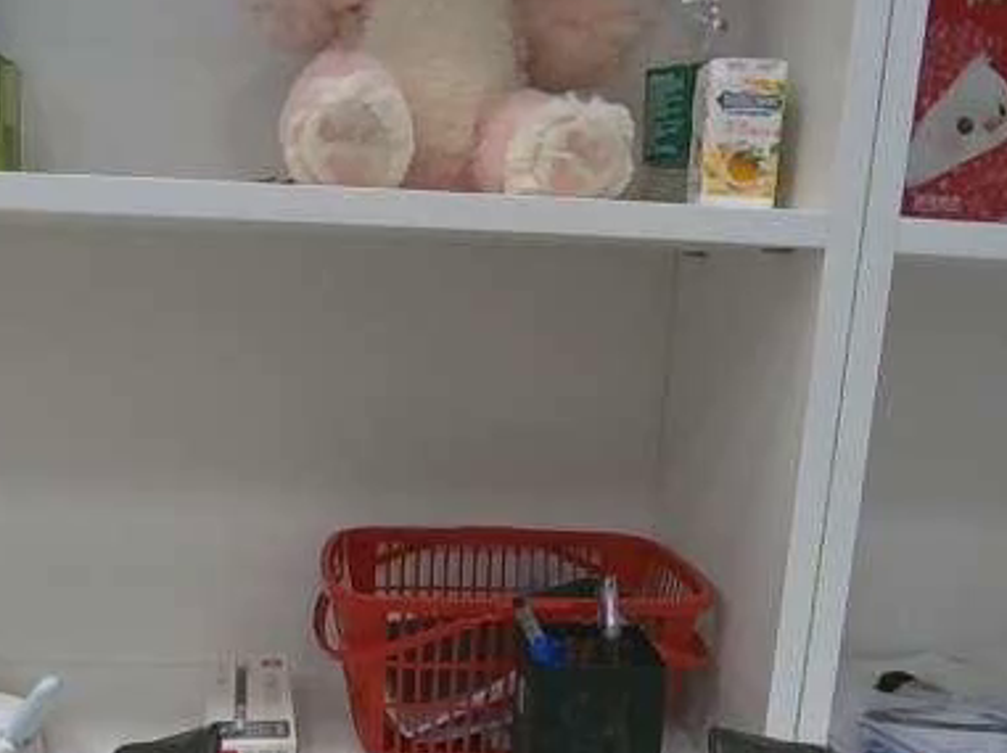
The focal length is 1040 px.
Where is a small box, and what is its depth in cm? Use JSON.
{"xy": [741, 133], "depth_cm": 55.1}
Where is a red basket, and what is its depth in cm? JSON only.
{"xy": [418, 601], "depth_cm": 61.4}
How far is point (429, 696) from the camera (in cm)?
64.4
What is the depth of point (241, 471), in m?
0.770
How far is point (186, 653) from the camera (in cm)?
80.0
